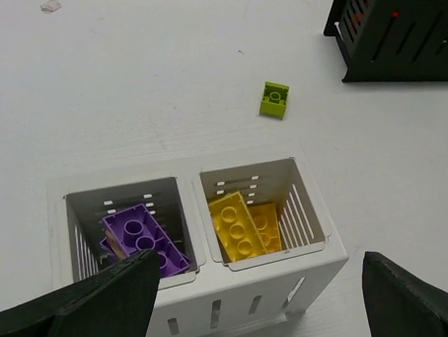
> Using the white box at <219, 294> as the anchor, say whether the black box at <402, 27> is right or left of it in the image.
right
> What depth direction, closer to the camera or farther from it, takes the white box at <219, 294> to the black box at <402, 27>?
farther
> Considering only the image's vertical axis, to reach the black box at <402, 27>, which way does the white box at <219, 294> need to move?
up
